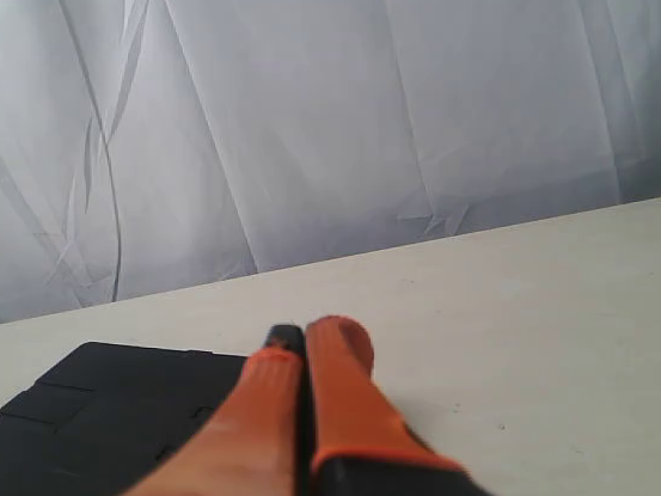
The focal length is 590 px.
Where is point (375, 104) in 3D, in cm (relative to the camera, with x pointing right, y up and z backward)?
(5.1, 16.2, -66.0)

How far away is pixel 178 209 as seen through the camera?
0.744 m

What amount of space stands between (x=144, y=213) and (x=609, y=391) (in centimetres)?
56.4

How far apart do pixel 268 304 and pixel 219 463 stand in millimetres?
565

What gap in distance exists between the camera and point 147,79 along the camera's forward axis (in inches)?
26.53

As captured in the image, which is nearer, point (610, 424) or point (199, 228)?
point (610, 424)

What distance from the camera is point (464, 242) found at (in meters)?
0.651

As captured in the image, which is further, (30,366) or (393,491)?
(30,366)

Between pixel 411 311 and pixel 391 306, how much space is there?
0.023m

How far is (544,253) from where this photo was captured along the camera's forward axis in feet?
1.928

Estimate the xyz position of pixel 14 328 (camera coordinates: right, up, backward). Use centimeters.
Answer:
(-39.8, -10.1, -74.3)

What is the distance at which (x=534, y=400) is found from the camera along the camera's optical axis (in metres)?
0.417

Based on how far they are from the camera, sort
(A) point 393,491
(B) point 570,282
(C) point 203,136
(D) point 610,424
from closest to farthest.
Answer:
(A) point 393,491
(D) point 610,424
(B) point 570,282
(C) point 203,136

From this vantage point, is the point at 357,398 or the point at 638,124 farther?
the point at 638,124

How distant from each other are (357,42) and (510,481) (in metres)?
0.455

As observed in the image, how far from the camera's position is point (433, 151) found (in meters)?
0.677

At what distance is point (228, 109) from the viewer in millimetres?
679

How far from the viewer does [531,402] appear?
0.416 meters

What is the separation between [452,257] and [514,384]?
0.208 metres

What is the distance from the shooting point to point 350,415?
3.34 inches

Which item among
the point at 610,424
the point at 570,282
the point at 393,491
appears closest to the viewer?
the point at 393,491

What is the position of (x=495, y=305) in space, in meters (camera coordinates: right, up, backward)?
(0.144, -0.050, -0.529)

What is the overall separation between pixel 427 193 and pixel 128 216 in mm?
382
